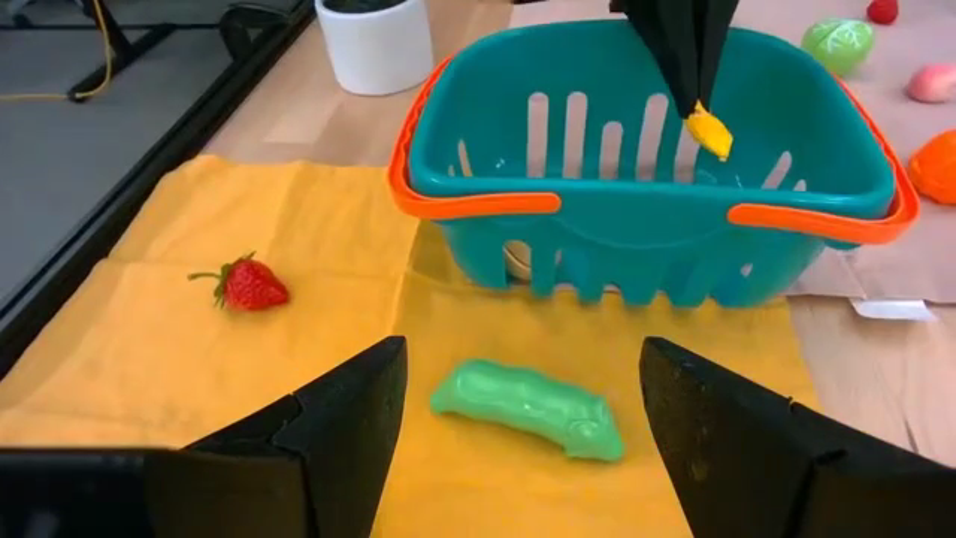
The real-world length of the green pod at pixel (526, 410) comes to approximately 8.2 cm.
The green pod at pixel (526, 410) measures 2.7 cm across.
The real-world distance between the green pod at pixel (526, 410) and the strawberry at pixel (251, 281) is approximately 17.3 cm.
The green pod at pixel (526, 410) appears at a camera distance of 21.5 cm.
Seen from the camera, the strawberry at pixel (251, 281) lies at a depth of 27.6 cm.
